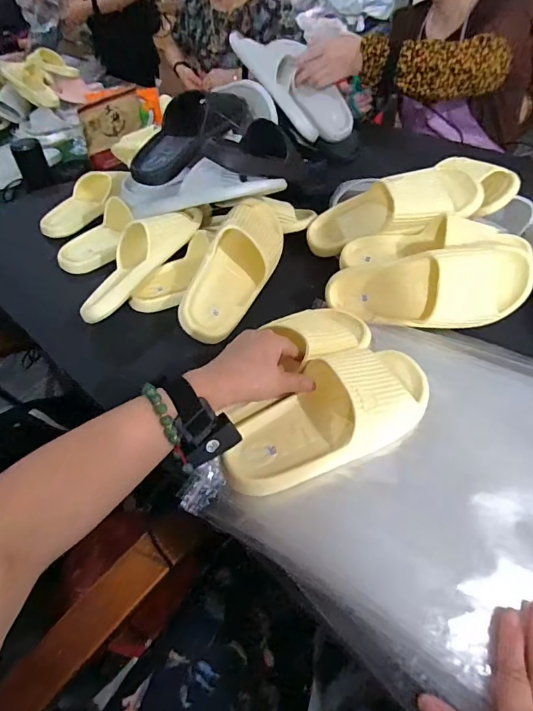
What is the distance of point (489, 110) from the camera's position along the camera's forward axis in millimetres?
1055

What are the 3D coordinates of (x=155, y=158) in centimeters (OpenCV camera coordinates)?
(-18.2, -32.4, 66.3)

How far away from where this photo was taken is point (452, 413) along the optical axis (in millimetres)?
494

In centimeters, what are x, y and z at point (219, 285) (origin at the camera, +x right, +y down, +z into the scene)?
(-6.8, -10.2, 60.2)

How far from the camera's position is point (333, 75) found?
846mm

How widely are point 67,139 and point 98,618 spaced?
54.89 inches

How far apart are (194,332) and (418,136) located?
907 millimetres

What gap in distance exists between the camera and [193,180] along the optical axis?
24.44 inches

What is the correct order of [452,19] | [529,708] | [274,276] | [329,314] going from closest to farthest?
[529,708], [329,314], [274,276], [452,19]

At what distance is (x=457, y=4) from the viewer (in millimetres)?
958

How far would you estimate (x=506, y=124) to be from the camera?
1.101 metres

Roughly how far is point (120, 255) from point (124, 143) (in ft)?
1.293

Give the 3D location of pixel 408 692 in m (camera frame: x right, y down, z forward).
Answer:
(0.110, 0.262, 0.357)

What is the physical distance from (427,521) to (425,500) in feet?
0.062

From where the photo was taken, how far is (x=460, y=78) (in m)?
0.822

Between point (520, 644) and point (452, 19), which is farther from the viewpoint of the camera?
point (452, 19)

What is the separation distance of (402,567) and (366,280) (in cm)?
35.3

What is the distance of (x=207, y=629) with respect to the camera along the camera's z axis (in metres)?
0.529

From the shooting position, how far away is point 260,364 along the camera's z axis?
42.8cm

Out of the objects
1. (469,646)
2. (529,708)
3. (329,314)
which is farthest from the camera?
(329,314)

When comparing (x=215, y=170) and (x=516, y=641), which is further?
(x=215, y=170)

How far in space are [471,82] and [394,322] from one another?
59.8 cm

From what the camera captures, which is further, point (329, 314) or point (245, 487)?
point (329, 314)
